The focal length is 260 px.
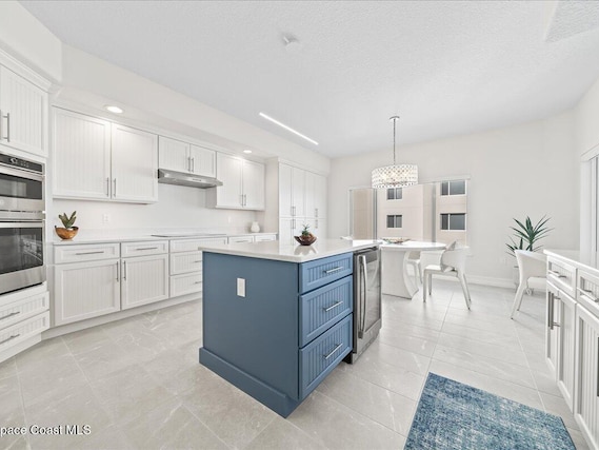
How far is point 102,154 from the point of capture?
2755 mm

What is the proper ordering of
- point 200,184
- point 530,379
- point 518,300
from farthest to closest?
point 200,184, point 518,300, point 530,379

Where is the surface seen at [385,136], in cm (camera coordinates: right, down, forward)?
(156, -162, 478)

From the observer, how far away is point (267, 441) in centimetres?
127

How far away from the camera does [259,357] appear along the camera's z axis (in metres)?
1.59

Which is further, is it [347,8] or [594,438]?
[347,8]

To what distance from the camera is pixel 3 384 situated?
1.60 metres

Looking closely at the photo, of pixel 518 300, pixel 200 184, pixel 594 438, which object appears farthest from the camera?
pixel 200 184

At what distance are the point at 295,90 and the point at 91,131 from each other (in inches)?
92.0

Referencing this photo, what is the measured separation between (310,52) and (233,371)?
8.96 ft

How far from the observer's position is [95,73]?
2.36m

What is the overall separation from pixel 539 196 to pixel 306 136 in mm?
3871

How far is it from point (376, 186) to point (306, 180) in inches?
77.7

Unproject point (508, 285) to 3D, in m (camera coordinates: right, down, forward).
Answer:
(3.42, 0.99, 4.42)

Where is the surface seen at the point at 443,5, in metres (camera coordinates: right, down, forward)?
(1.02, -1.57, 1.90)

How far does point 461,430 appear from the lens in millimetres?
1389

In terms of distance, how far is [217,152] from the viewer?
4.04 metres

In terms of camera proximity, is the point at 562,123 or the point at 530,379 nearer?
the point at 530,379

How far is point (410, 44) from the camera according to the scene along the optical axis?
229cm

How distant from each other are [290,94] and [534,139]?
3.98 m

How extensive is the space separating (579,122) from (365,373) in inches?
177

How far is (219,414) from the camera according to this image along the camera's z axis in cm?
143

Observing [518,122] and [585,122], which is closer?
[585,122]
